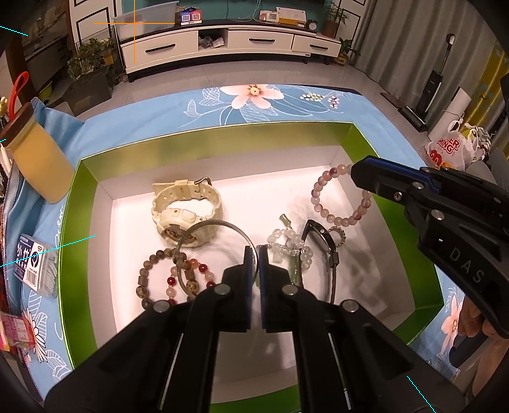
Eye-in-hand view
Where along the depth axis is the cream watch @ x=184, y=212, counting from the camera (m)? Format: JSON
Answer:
{"value_m": 0.142}
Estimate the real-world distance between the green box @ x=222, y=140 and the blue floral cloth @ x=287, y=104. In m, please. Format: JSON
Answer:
{"value_m": 0.205}
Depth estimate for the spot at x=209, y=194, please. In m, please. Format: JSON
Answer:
{"value_m": 0.184}
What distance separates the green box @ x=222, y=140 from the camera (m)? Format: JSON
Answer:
{"value_m": 0.161}
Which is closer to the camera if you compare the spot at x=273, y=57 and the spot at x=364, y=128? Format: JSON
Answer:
{"value": "spot at x=364, y=128"}
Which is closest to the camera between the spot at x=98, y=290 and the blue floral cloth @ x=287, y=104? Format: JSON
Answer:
{"value": "spot at x=98, y=290"}
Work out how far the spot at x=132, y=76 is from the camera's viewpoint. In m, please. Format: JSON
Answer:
{"value_m": 1.115}
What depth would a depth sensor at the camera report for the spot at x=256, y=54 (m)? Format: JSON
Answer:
{"value_m": 1.404}
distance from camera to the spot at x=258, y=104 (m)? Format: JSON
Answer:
{"value_m": 0.300}
